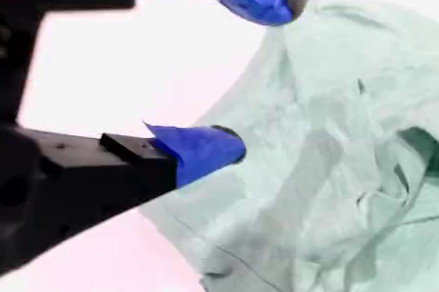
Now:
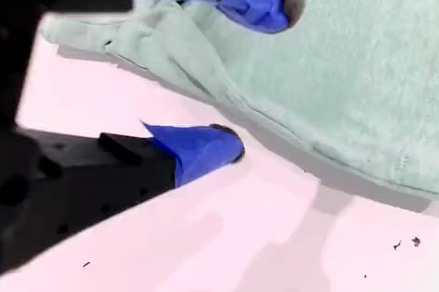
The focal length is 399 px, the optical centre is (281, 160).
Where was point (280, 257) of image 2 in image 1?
out of view
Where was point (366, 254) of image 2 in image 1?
out of view
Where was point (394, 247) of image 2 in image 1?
out of view
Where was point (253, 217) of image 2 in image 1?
out of view
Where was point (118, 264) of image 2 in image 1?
out of view
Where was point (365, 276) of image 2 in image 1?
out of view
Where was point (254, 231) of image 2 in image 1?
out of view
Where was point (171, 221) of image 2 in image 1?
out of view
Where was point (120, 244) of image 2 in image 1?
out of view
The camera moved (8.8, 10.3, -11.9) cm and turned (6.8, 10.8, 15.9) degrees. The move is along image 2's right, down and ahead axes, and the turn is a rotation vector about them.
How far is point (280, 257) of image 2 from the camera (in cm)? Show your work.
In image 1: out of view, so can't triangulate
Depth by eye: about 17.3 cm
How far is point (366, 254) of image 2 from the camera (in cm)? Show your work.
In image 1: out of view, so can't triangulate
Depth by eye: about 15.6 cm
